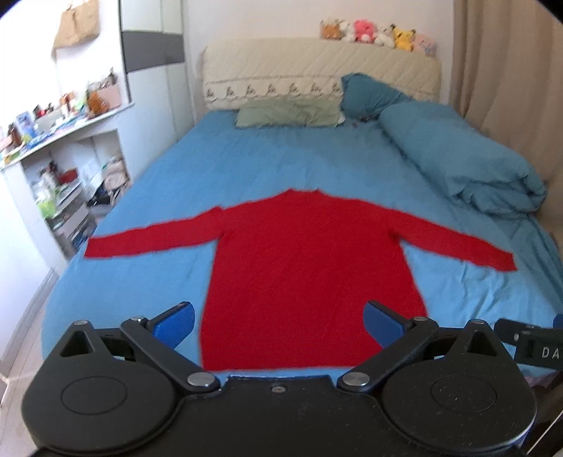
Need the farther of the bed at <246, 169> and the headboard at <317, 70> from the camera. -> The headboard
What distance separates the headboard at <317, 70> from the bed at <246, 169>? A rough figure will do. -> Around 117 centimetres
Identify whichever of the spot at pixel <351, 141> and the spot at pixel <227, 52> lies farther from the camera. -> The spot at pixel <227, 52>
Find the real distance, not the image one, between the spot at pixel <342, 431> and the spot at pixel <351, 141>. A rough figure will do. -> Around 132 centimetres
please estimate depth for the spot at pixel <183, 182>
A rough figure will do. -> Around 90 centimetres
